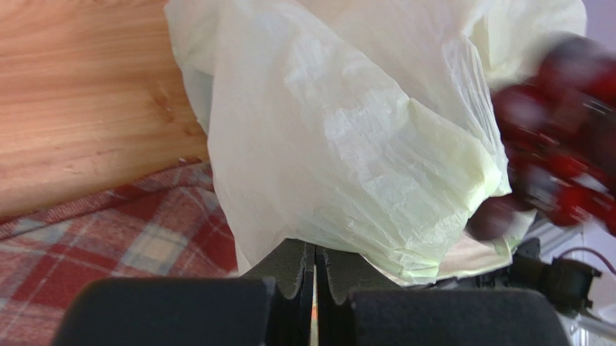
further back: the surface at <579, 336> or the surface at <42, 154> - the surface at <579, 336>
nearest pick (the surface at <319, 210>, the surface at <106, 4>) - the surface at <319, 210>
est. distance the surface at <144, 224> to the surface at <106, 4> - 189 mm
